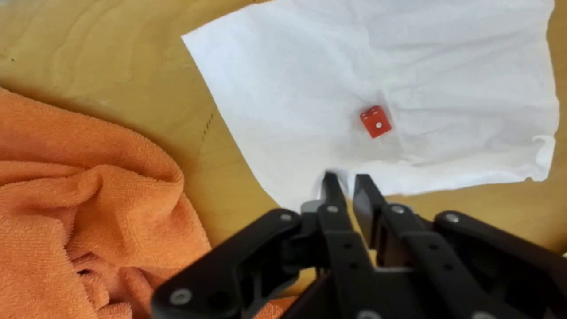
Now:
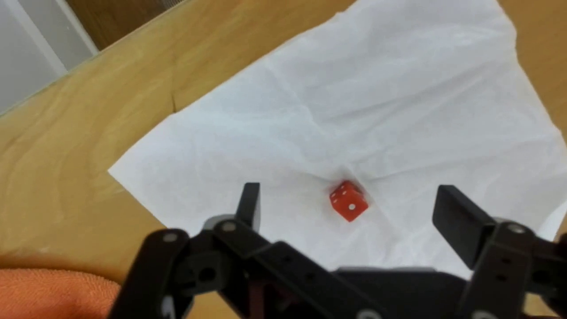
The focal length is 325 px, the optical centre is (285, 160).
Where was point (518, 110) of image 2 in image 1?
[532, 77]
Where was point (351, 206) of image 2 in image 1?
[378, 125]
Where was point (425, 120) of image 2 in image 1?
[458, 67]
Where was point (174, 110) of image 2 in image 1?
[255, 1]
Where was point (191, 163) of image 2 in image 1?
[256, 55]
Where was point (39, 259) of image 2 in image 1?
[97, 110]
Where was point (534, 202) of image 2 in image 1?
[519, 159]
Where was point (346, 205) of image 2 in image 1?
[374, 123]
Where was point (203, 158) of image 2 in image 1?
[268, 53]
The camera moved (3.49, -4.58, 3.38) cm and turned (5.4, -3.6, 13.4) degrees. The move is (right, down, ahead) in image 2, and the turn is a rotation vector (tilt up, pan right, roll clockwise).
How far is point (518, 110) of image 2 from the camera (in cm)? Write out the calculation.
Match in image 1: (532, 77)
Lens distortion: small
Corrected for the turn = (532, 77) rotated by (-5.4, 3.6, -13.4) degrees = (534, 47)
Parallax in y = 47 - 110 = -63 px
Pixels from centre = 47 - 160 = -113 px
Depth = (focal length * move down - pixels from centre * move ahead) / parallax = (325 * (-4.58) - (-113) * 3.38) / (-63) = (-1488.5 - (-381.94)) / (-63) = -1106.56 / (-63) = 17.6 cm
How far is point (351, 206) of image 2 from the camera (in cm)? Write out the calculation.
Match in image 1: (378, 125)
Lens distortion: small
Corrected for the turn = (378, 125) rotated by (-5.4, 3.6, -13.4) degrees = (392, 132)
Parallax in y = 132 - 206 = -74 px
Pixels from centre = 132 - 160 = -28 px
Depth = (focal length * move down - pixels from centre * move ahead) / parallax = (325 * (-4.58) - (-28) * 3.38) / (-74) = (-1488.5 - (-94.64)) / (-74) = -1393.86 / (-74) = 18.8 cm
